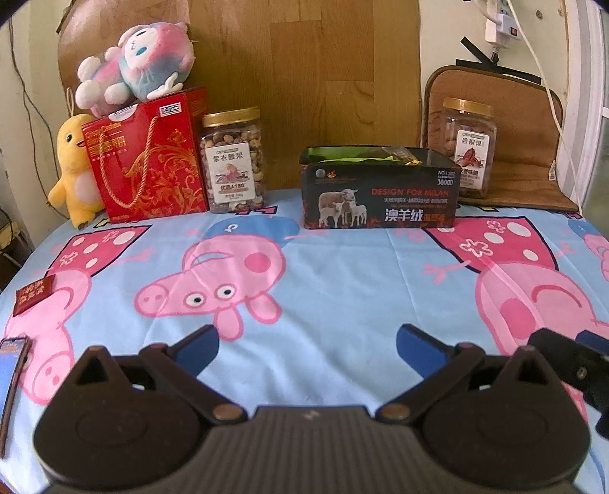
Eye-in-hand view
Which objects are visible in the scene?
The scene contains plush toys, a red box, two lidded jars, an open black box, a small red packet, a phone and a patterned cloth.
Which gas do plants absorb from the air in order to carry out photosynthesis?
Plants absorb carbon dioxide from the air for photosynthesis.
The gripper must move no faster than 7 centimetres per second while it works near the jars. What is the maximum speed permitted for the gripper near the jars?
The maximum permitted speed is 7 centimetres per second.
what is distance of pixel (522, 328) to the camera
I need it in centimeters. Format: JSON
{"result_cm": 19.1}
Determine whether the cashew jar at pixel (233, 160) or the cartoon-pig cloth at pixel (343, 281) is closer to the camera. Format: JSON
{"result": "cartoon-pig cloth"}
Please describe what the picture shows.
The picture shows a gripper facing a surface covered by a blue cartoon-pig cloth, with boxes, jars and plush toys arranged along the far side.
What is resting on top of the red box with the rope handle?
A pink and blue plush toy is resting on top of the red box.
